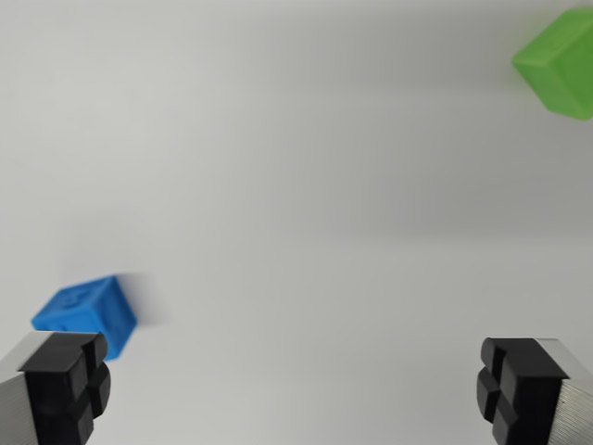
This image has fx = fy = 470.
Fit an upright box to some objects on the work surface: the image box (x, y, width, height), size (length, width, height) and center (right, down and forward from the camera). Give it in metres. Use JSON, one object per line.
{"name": "blue cube", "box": [32, 276, 105, 84], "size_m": [0.069, 0.041, 0.058], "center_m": [-0.167, 0.071, 0.400]}

